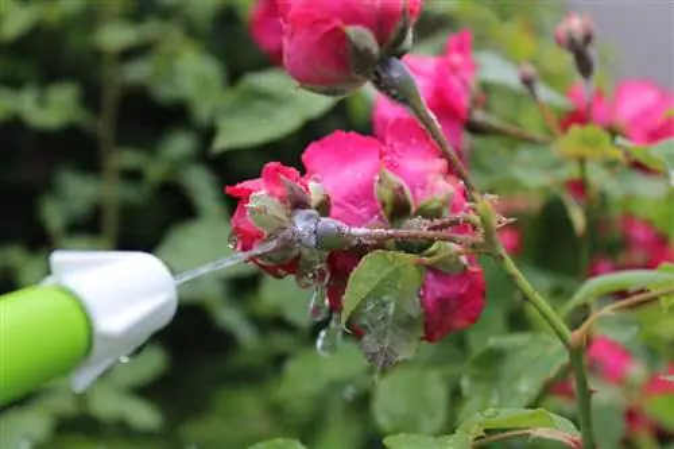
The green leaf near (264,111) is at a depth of 25.5in.
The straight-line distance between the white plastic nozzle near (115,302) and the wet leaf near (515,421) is 4.1in.
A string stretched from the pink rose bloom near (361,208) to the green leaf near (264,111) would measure 7.2in.
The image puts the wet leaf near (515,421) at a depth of 18.3in.
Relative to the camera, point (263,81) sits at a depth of 25.6in.
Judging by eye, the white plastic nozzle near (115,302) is 16.6in from the camera.
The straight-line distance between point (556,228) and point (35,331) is 14.4in.
